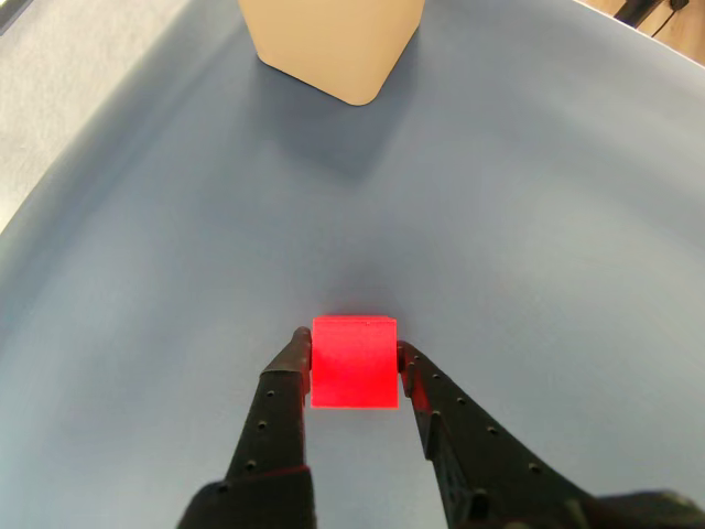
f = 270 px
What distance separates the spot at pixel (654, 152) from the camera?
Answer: 16.9 centimetres
